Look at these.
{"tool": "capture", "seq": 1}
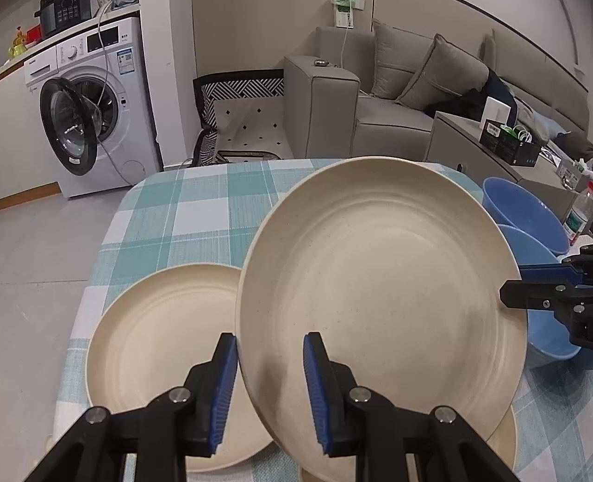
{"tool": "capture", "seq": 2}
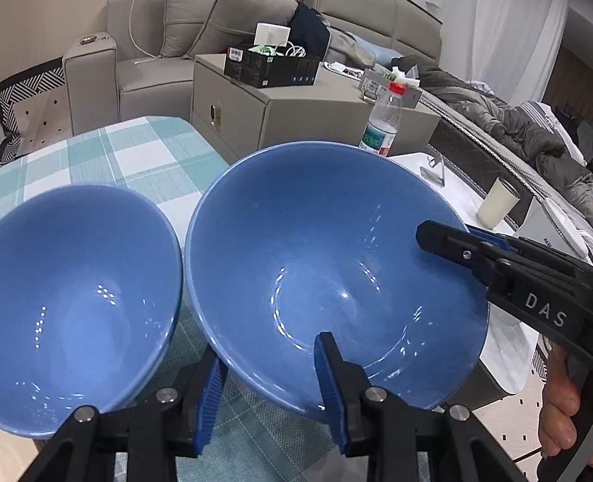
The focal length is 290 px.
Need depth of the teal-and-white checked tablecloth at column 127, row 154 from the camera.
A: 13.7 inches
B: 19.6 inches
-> A
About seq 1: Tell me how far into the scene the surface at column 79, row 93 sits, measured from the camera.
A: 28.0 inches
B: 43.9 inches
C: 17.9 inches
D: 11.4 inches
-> A
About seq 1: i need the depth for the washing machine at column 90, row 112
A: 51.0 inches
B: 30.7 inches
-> B
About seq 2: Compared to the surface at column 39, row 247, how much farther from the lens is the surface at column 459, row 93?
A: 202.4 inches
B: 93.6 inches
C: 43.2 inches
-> C
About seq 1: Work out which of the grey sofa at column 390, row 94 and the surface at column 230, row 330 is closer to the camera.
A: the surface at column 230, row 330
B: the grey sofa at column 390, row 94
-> A
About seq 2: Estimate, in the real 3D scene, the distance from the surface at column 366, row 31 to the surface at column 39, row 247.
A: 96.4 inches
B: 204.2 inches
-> A
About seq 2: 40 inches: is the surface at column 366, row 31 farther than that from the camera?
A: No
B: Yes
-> B
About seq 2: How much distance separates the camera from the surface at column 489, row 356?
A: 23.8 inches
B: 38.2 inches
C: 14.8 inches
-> C
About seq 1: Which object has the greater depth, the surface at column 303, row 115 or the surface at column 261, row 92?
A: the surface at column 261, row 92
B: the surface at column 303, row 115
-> A
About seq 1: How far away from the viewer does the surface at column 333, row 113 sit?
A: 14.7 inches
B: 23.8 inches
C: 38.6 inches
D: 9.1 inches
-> C
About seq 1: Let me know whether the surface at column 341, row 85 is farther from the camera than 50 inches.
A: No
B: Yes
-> A
